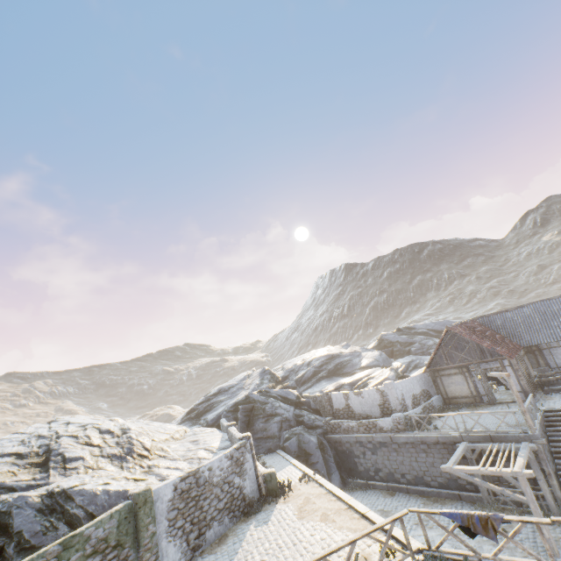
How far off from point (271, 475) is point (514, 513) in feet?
39.8

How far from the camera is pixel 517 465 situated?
12141 millimetres

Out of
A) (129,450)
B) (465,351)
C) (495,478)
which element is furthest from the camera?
(465,351)

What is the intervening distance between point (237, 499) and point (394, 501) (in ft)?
34.5

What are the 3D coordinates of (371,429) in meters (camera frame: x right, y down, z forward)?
(6.71, 11.06, 20.75)

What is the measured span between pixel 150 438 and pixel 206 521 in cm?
948

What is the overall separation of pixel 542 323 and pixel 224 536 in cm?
2677

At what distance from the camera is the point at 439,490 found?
16.8 meters

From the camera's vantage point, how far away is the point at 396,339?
41.5 m

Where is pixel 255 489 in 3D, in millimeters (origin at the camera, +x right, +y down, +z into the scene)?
(-1300, 10877, 14594)

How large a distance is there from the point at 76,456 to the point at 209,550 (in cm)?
951

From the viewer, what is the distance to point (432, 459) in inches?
687

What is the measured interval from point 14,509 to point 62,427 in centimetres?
1073

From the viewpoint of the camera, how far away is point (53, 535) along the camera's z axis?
1023 centimetres

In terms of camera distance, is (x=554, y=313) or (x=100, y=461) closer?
(x=100, y=461)

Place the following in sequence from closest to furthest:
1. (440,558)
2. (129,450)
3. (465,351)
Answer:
(440,558)
(129,450)
(465,351)

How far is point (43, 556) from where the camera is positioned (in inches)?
326

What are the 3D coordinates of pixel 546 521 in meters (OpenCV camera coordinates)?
(6.59, 5.98, 6.95)

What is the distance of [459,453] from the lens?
14656mm

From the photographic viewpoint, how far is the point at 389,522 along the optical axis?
841 cm

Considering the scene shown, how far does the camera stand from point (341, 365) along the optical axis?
35969 mm

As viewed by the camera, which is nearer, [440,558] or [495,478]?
[440,558]

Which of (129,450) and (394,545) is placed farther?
(129,450)
